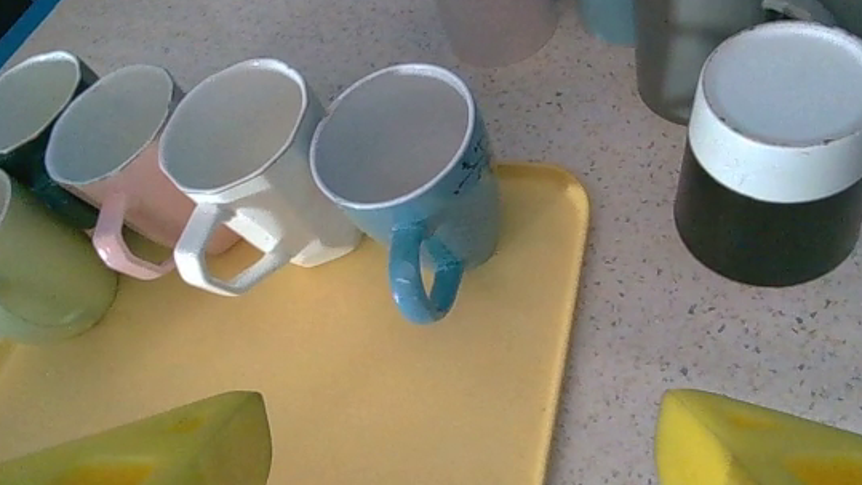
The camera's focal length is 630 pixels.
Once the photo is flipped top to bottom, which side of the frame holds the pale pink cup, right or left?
Left
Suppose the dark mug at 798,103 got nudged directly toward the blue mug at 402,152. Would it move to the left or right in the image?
Left
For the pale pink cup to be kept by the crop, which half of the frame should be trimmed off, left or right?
Right
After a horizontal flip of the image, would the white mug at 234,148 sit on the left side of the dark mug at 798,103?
No
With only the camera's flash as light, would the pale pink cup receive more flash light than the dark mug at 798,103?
No
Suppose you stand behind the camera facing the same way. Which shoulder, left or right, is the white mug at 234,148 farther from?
Right
